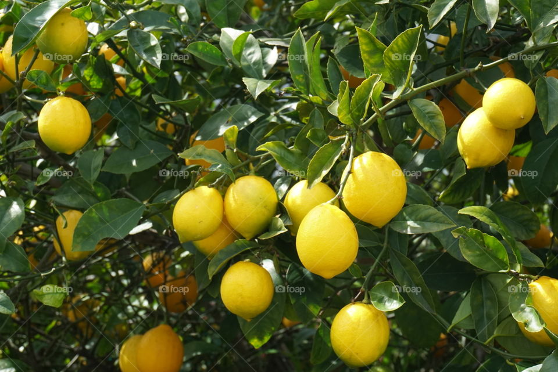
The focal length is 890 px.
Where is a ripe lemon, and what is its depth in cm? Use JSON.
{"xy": [375, 188], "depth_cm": 88.8}
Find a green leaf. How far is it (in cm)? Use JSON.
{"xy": [106, 222], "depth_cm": 103.9}
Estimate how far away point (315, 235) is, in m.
0.88
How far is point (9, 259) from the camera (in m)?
1.06
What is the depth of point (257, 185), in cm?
96.8
